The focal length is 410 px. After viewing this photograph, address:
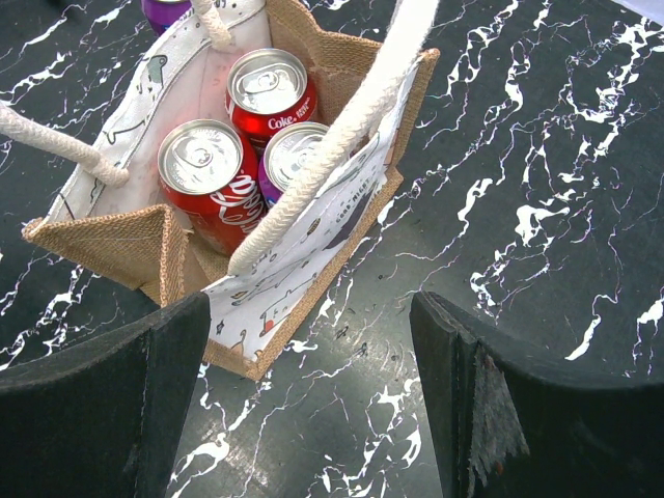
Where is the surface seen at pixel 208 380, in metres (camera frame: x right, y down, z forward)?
(-0.100, 0.102, 0.324)

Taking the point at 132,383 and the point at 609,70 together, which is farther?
the point at 609,70

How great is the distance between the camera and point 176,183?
251mm

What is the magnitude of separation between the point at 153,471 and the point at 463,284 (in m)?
0.295

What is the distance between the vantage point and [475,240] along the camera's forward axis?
36.1cm

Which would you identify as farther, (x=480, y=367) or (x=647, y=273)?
(x=647, y=273)

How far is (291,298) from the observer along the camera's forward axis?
313mm

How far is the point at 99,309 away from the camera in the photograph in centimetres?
34.1

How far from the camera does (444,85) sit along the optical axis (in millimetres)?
412

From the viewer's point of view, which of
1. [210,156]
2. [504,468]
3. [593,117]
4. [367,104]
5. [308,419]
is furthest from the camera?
[593,117]

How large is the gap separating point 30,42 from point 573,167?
56.7cm

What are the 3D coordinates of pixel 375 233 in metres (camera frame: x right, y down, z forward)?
(0.037, -0.017, 0.363)

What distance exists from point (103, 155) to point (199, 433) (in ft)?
0.704

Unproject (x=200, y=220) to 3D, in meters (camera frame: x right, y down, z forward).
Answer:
(-0.087, -0.021, 0.269)

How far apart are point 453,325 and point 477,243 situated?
27.0cm

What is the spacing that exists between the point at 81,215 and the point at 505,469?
0.230m

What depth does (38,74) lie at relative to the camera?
0.414 metres

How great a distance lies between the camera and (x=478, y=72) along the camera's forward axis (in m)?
0.417

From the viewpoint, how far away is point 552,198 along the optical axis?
1.225ft

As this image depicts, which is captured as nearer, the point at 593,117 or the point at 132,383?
the point at 132,383

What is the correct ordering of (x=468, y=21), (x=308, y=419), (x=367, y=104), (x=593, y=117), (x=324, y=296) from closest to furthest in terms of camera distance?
(x=367, y=104) < (x=308, y=419) < (x=324, y=296) < (x=593, y=117) < (x=468, y=21)

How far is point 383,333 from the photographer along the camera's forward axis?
1.104ft

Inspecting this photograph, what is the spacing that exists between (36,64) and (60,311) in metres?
0.268
